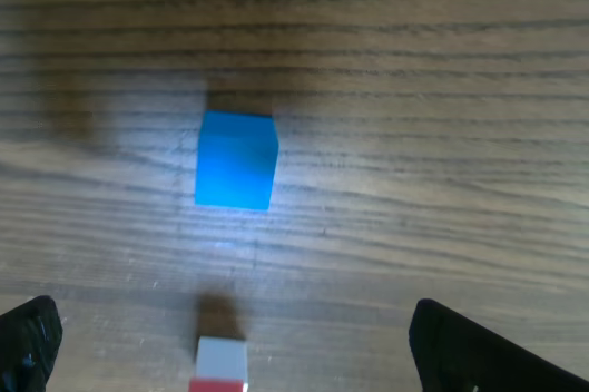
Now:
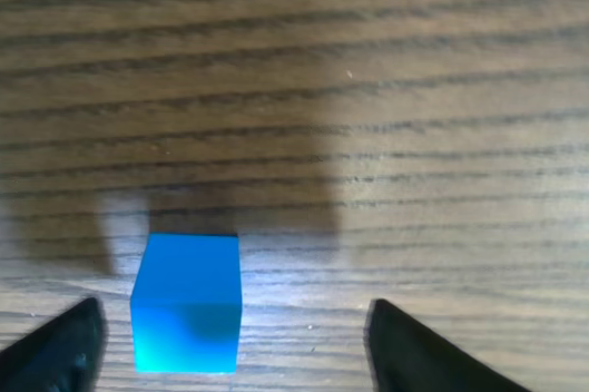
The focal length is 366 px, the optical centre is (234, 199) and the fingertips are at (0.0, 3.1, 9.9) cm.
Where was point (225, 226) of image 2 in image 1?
[264, 107]
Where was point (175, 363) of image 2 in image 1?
[225, 196]
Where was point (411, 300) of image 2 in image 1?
[404, 188]
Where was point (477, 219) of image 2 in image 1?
[458, 115]
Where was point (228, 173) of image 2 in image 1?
[270, 61]
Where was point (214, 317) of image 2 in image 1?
[257, 153]
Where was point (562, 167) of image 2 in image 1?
[526, 70]
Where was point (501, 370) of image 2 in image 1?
[478, 264]
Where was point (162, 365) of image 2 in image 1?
[215, 198]
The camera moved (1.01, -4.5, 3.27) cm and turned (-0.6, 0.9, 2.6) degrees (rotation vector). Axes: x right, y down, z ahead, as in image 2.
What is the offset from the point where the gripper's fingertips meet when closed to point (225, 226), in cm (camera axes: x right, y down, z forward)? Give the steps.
Same point in image 1: (264, 107)
Lens distortion: small
Without the rotation = (264, 107) rotated by (0.6, -0.9, -2.6) degrees = (254, 102)
Disparity in y = 102 - 226 = -124 px
Pixels from centre = 102 - 199 = -97 px
Depth = (focal length · move down - pixels from centre · move ahead) / disparity = (366 · (-4.5) - (-97) · 3.27) / (-124) = (-1647 - (-317.19)) / (-124) = -1329.81 / (-124) = 10.7 cm
Right of the camera = (x - centre x) · depth / focal length = (225 - 234) · 10.7 / 366 = -0.3 cm
Down from the camera = (y - centre y) · depth / focal length = (226 - 199) · 10.7 / 366 = 0.8 cm
From the fingertips = (right, down, depth) - fingertips = (-0.3, 0.8, 10.7) - (0.0, 3.1, 9.9) = (-0.3, -2.3, 0.8) cm
Would closing now pinch that exact spot? no
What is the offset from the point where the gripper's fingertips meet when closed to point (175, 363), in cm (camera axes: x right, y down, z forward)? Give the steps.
Same point in image 1: (225, 196)
Lens distortion: small
Without the rotation = (225, 196) rotated by (0.6, -0.9, -2.6) degrees = (219, 193)
Disparity in y = 193 - 363 = -170 px
Pixels from centre = 193 - 199 = -6 px
Depth = (focal length · move down - pixels from centre · move ahead) / disparity = (366 · (-4.5) - (-6) · 3.27) / (-170) = (-1647 - (-19.62)) / (-170) = -1627.38 / (-170) = 9.6 cm
Right of the camera = (x - centre x) · depth / focal length = (175 - 234) · 9.6 / 366 = -1.5 cm
Down from the camera = (y - centre y) · depth / focal length = (363 - 199) · 9.6 / 366 = 4.3 cm
From the fingertips = (right, down, depth) - fingertips = (-1.5, 4.3, 9.6) - (0.0, 3.1, 9.9) = (-1.5, 1.2, -0.3) cm
Would closing now pinch that exact spot? yes
